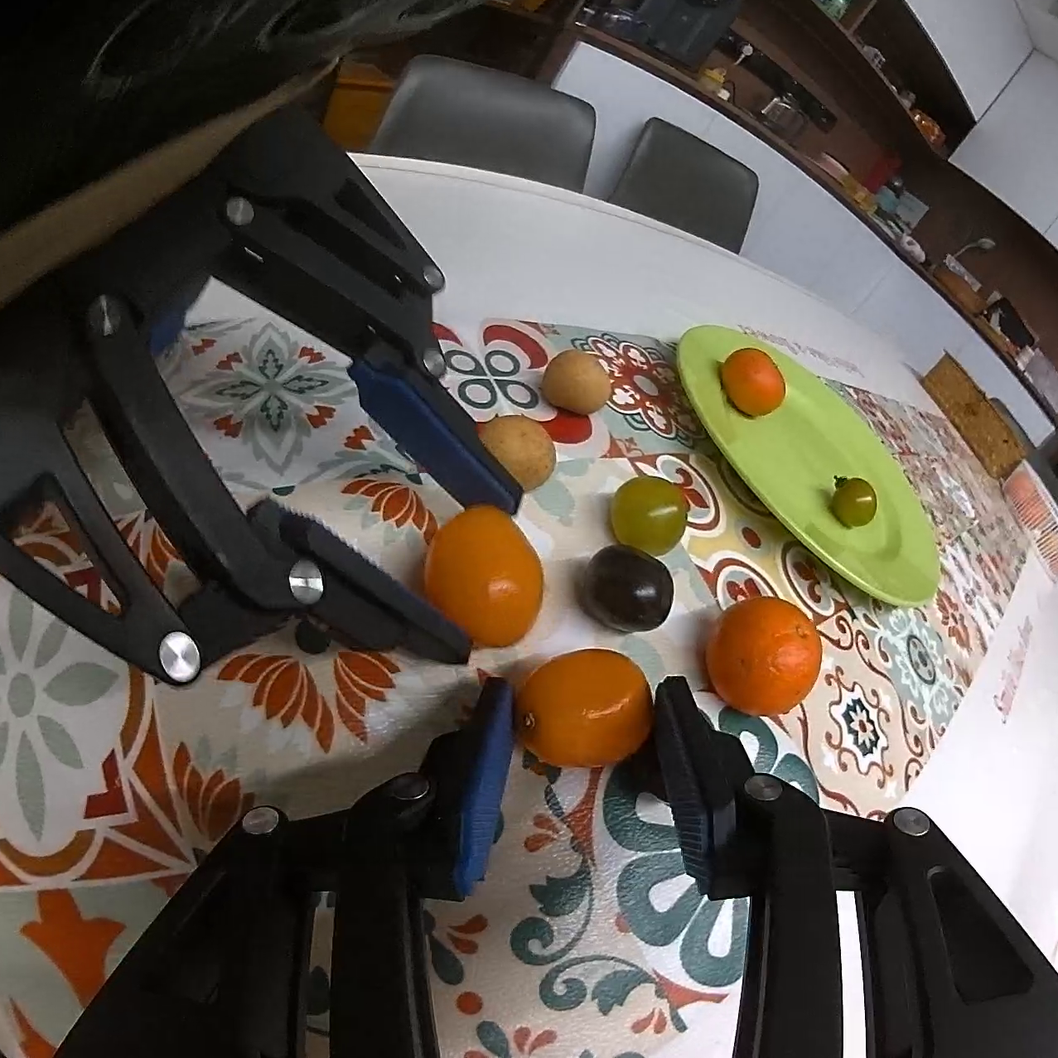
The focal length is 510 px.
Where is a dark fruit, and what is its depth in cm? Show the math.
Position in the image: (625, 590)
Edge pixels: (584, 572), (670, 607)
Span in pixels = √((670 - 584)² + (607 - 572)²) = 93 px
Physical span ≈ 2.8 cm
Distance from the camera = focal length · physical span / span in pixels = 510 · 2.8 / 93 = 15.4 cm
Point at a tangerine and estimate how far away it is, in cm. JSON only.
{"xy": [764, 649], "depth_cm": 14.6}
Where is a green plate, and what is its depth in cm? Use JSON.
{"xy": [791, 451], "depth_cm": 28.6}
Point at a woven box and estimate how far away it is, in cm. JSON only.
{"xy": [966, 407], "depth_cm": 76.4}
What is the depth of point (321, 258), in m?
0.09
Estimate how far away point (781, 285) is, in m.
0.66
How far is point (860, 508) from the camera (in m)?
0.25
